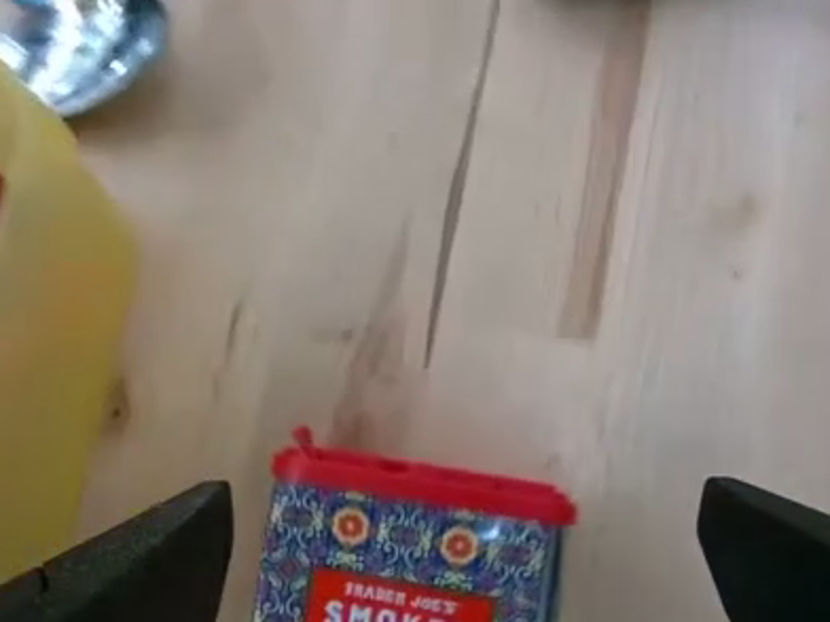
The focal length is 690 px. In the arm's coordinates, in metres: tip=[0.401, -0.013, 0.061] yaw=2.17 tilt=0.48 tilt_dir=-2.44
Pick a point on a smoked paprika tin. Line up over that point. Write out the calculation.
Smoked paprika tin: pixel (394, 616)
Spot straight below the gripper: (463, 499)
Offset right in the picture ≈ -0.014 m
Offset up in the picture ≈ -0.023 m
Picture right, in the arm's axes = (cos(yaw), sin(yaw)) = (cos(2.17), sin(2.17)) = (-0.564, 0.826)
Picture up, in the arm's axes = (-sin(yaw), cos(yaw)) = (-0.826, -0.564)
Move = offset right × picture right + offset up × picture up = -0.014 × (-0.564, 0.826) + (-0.023) × (-0.826, -0.564) = (0.027, 0.001) m
New position = tip + move = (0.401, -0.013) + (0.027, 0.001) = (0.428, -0.012) m
Length of the move = √(0.027² + 0.001²) = 0.027 m
Lined up to begin with (within 0.02 m)? 0.027 ≥ 0.02, so no
